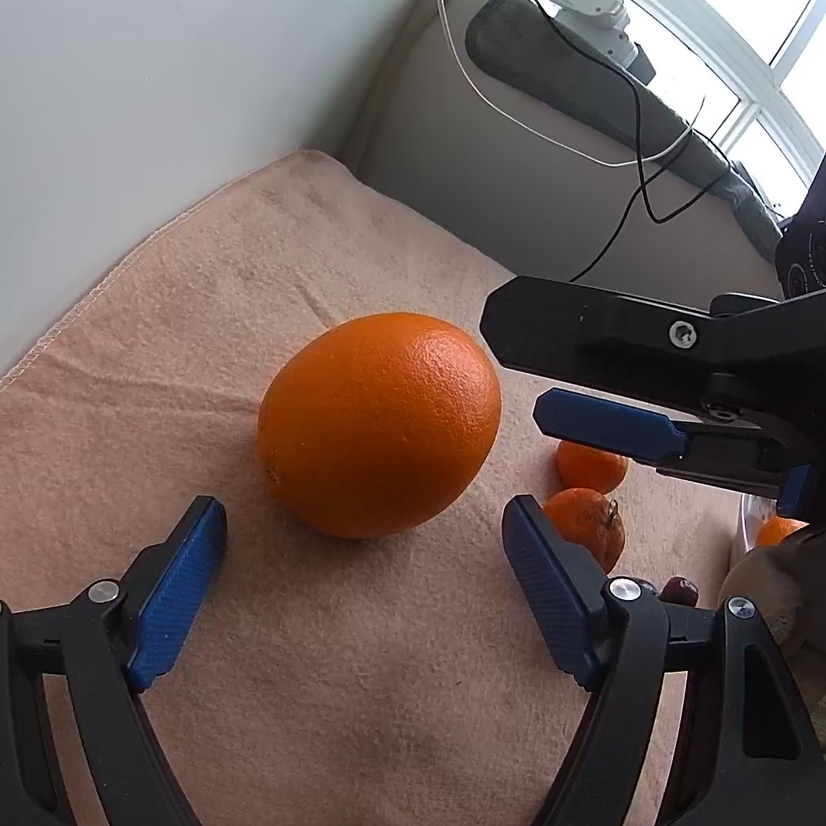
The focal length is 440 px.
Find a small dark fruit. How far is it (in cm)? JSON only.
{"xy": [677, 589], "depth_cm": 16.6}
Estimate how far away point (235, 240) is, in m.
0.192
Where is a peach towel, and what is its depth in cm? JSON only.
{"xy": [87, 446], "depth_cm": 11.2}
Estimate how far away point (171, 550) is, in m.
0.086
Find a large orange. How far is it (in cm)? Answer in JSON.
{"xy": [379, 424], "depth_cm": 10.5}
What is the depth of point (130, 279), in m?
0.149
